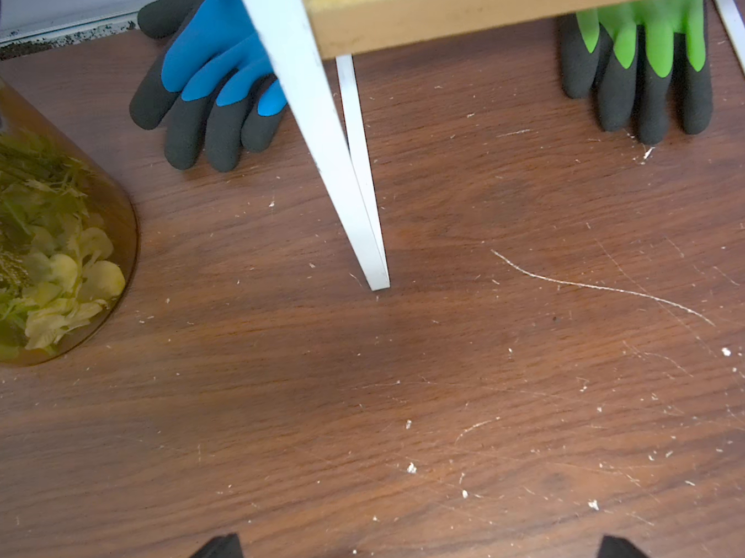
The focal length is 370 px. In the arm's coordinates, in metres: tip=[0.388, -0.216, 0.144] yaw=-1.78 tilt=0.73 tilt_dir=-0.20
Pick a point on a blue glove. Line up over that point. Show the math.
Blue glove: pixel (218, 79)
Going straight down, the gripper lands at: (413, 486)
Offset right in the picture ≈ -0.131 m
Offset up in the picture ≈ 0.246 m
Picture right, in the arm's axes = (cos(yaw), sin(yaw)) = (cos(-1.78), sin(-1.78)) = (-0.208, -0.978)
Picture up, in the arm's axes = (-sin(yaw), cos(yaw)) = (0.978, -0.208)
Move = offset right * picture right + offset up * picture up = -0.131 * (-0.208, -0.978) + 0.246 * (0.978, -0.208) = (0.268, 0.077) m
New position = tip + move = (0.388, -0.216) + (0.268, 0.077) = (0.656, -0.139) m
Distance to move = sqrt(0.268^2 + 0.077^2) = 0.279 m
Lined up before moving (within 0.02 m)? 0.279 >= 0.02, so no
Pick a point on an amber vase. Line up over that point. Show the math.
Amber vase: pixel (24, 263)
Going straight down, the gripper lands at: (413, 486)
Offset right in the picture ≈ -0.202 m
Offset up in the picture ≈ 0.109 m
Picture right, in the arm's axes = (cos(yaw), sin(yaw)) = (cos(-1.78), sin(-1.78)) = (-0.208, -0.978)
Picture up, in the arm's axes = (-sin(yaw), cos(yaw)) = (0.978, -0.208)
Move = offset right * picture right + offset up * picture up = -0.202 * (-0.208, -0.978) + 0.109 * (0.978, -0.208) = (0.149, 0.175) m
New position = tip + move = (0.388, -0.216) + (0.149, 0.175) = (0.537, -0.041) m
Distance to move = sqrt(0.149^2 + 0.175^2) = 0.230 m
Lined up before moving (within 0.02 m)? 0.230 >= 0.02, so no
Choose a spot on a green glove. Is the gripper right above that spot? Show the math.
Green glove: pixel (642, 73)
Going straight down, the gripper lands at: (413, 486)
Offset right in the picture ≈ 0.154 m
Offset up in the picture ≈ 0.245 m
Picture right, in the arm's axes = (cos(yaw), sin(yaw)) = (cos(-1.78), sin(-1.78)) = (-0.208, -0.978)
Picture up, in the arm's axes = (-sin(yaw), cos(yaw)) = (0.978, -0.208)
Move = offset right * picture right + offset up * picture up = 0.154 * (-0.208, -0.978) + 0.245 * (0.978, -0.208) = (0.208, -0.202) m
New position = tip + move = (0.388, -0.216) + (0.208, -0.202) = (0.596, -0.418) m
Distance to move = sqrt(0.208^2 + (-0.202)^2) = 0.290 m
Lined up (within 0.02 m)? 0.290 >= 0.02, so no
